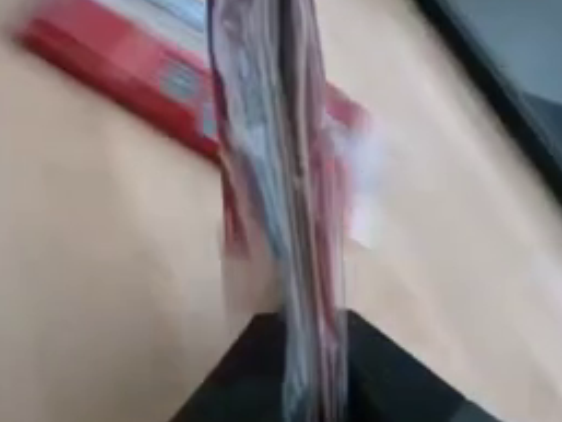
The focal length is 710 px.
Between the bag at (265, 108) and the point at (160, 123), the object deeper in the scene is the point at (160, 123).
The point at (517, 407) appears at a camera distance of 11.7 in.
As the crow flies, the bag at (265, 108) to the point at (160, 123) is 7.4 in.
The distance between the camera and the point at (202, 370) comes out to 8.7 in.
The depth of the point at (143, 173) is 10.3 in.
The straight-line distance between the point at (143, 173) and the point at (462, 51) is 12.7 in.
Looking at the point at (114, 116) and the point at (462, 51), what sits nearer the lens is the point at (114, 116).
